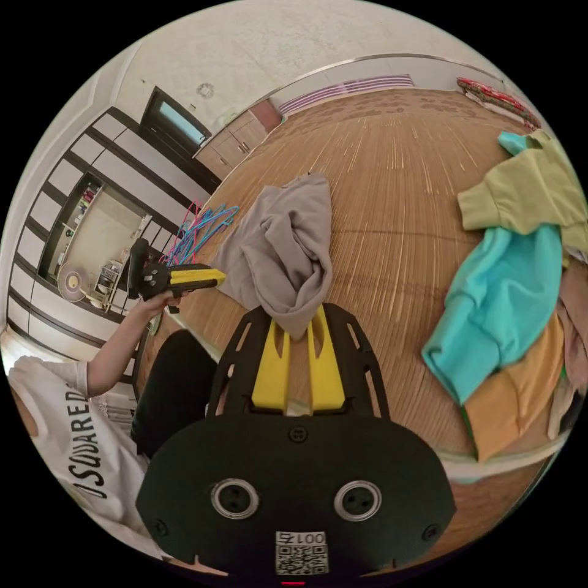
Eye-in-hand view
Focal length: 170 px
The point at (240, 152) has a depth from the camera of 141.8 cm.
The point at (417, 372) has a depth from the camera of 15.4 cm.
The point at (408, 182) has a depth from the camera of 25.2 cm.
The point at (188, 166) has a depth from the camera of 210.3 cm.
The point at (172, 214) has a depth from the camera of 227.4 cm.
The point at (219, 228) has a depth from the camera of 55.1 cm.
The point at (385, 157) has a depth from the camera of 30.7 cm.
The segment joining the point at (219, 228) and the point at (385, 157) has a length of 56.0 cm.
